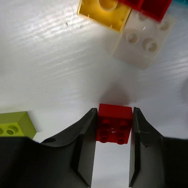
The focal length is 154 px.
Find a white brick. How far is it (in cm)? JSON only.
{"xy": [142, 39], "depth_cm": 11.1}
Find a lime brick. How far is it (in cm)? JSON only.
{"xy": [9, 124], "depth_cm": 15.1}
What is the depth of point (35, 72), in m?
0.14
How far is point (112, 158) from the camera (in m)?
0.20
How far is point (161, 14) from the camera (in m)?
0.08
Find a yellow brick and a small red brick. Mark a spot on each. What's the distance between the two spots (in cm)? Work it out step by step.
Yellow brick: at (103, 11), depth ≈ 10.2 cm
Small red brick: at (114, 124), depth ≈ 13.3 cm
Offset across the image ≈ 8.1 cm
Depth offset = 13.3 − 10.2 = 3.1 cm
Total distance = √(offset across the image² + depth offset²) = √(8.1² + 3.1²) = 8.7 cm
